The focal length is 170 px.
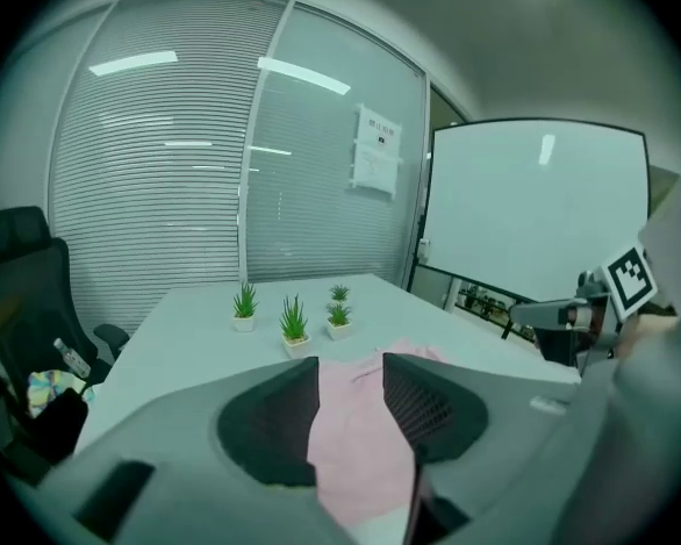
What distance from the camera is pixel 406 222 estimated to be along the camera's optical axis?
3.859 ft

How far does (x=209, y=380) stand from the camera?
25.5cm

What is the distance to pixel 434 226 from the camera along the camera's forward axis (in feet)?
3.181

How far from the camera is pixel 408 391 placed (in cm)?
8.2

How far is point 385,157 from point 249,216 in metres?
0.825

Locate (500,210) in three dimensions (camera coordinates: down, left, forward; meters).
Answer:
(-0.306, -0.784, 0.652)

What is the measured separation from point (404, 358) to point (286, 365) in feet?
0.234

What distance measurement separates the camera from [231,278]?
744 mm

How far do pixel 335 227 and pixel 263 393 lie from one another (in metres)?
0.917

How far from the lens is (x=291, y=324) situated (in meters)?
0.350

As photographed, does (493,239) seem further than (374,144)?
No

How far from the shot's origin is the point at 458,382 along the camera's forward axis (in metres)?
0.060

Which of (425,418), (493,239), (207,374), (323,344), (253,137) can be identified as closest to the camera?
(425,418)

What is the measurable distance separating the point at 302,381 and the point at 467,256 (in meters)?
1.033

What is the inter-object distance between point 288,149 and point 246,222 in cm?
38.7

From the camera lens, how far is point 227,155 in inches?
22.87

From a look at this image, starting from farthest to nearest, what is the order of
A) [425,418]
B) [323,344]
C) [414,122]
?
1. [414,122]
2. [323,344]
3. [425,418]

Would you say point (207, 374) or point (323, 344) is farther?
point (323, 344)

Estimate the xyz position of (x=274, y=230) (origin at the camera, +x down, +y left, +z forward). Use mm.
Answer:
(-196, 308, 786)

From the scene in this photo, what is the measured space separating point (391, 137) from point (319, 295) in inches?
40.19

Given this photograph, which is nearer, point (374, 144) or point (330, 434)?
point (330, 434)

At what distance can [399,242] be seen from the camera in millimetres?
1197

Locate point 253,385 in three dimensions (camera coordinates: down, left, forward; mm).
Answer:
(51, 40, 68)
